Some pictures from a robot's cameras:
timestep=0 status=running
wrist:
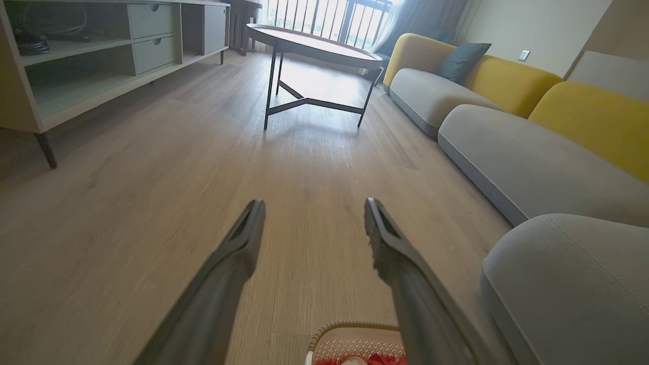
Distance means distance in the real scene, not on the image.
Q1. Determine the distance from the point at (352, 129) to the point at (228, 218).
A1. 108.2 cm.

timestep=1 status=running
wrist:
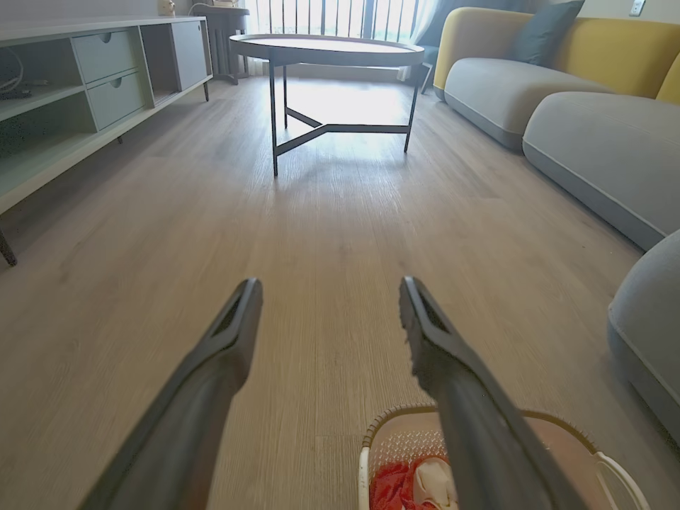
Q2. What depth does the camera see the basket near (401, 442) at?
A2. 46.8 cm.

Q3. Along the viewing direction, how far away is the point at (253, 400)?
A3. 61.5 cm.

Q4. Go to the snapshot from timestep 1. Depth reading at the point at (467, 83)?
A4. 211.4 cm.

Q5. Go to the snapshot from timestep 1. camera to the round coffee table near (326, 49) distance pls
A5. 113.9 cm.

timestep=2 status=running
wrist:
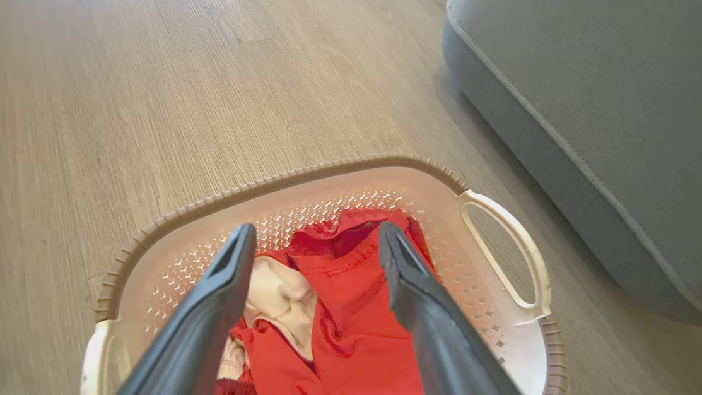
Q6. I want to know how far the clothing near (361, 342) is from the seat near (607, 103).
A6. 36.3 cm.

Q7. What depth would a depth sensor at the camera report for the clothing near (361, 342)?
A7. 26.6 cm.

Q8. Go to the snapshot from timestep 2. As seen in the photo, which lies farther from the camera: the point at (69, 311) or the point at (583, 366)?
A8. The point at (583, 366).

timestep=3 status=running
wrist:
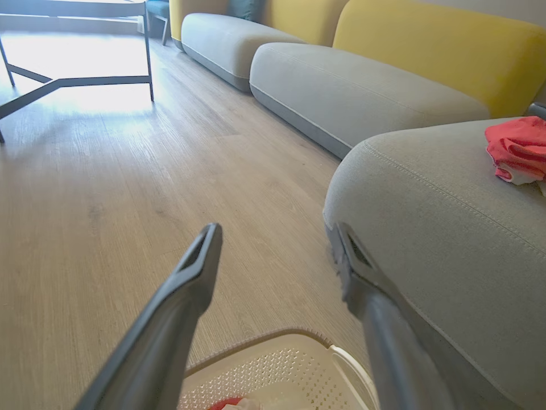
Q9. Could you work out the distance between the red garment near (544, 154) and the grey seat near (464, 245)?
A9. 17.8 cm.

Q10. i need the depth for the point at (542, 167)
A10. 39.5 cm.

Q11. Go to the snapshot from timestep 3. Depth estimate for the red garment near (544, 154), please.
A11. 38.2 cm.

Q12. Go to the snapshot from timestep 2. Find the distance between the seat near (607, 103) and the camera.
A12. 34.7 cm.

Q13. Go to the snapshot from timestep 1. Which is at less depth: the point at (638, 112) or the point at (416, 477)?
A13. The point at (416, 477).

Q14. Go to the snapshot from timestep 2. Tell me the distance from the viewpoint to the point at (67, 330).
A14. 27.5 cm.

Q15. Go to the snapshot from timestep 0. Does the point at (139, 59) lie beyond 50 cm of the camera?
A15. Yep.

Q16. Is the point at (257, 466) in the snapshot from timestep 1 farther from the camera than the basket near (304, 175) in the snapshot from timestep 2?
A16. Yep.

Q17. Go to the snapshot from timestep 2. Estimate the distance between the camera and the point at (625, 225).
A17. 37.8 cm.

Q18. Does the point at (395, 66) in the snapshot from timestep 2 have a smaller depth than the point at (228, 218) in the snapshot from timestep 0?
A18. Yep.

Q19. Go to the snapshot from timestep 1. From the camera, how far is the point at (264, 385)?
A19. 64.1 cm.

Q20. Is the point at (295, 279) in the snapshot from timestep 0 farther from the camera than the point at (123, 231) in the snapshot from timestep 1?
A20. Nope.

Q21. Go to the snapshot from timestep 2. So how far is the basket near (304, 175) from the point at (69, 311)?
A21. 28.3 cm.

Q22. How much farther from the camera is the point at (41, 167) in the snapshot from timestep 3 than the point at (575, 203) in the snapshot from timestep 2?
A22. 47.8 cm.

